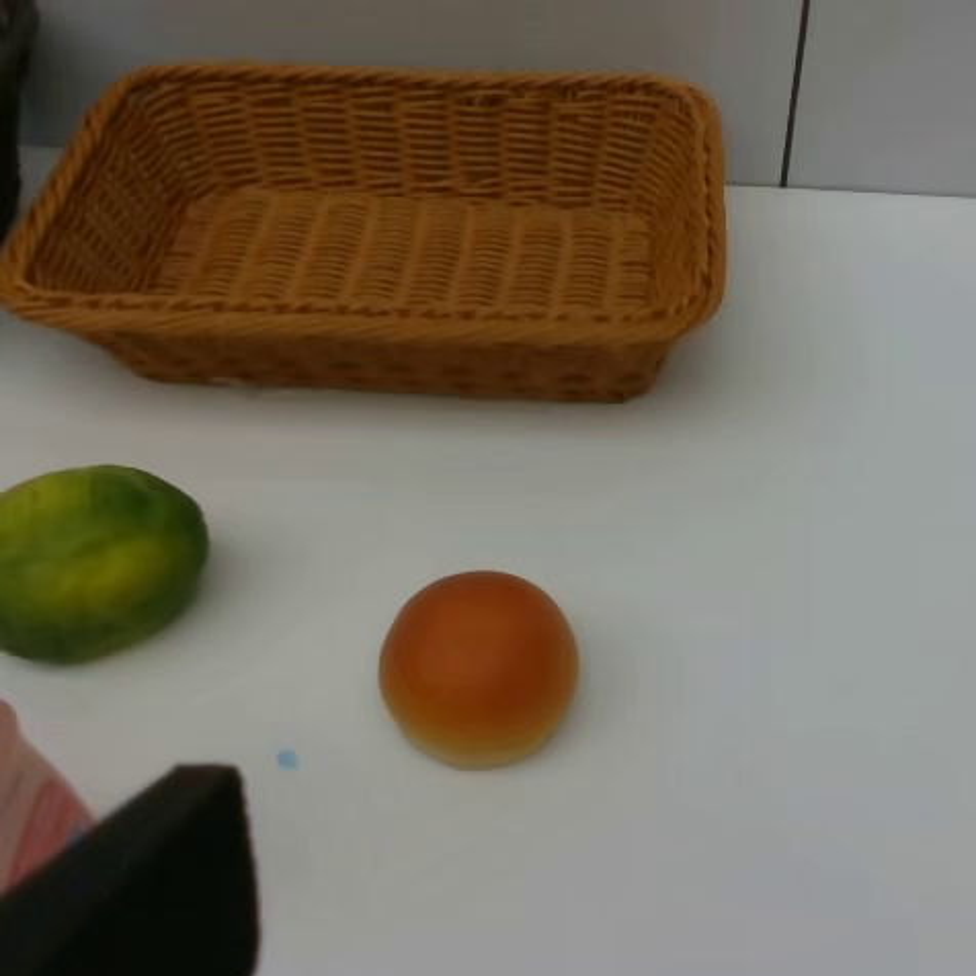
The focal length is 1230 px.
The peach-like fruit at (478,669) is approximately 2.5 in in width.
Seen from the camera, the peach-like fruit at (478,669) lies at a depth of 15.3 in.
